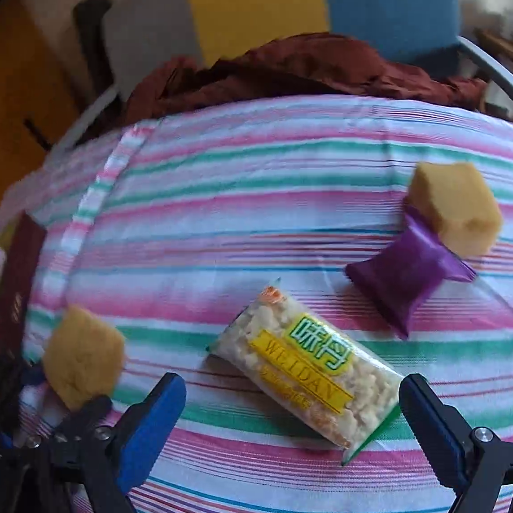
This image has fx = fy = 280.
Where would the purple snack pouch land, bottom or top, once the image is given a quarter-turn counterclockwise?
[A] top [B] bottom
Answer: A
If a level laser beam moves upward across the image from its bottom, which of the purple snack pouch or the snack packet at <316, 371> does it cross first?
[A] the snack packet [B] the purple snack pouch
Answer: A
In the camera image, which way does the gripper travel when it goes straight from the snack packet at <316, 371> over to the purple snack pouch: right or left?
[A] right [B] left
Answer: A
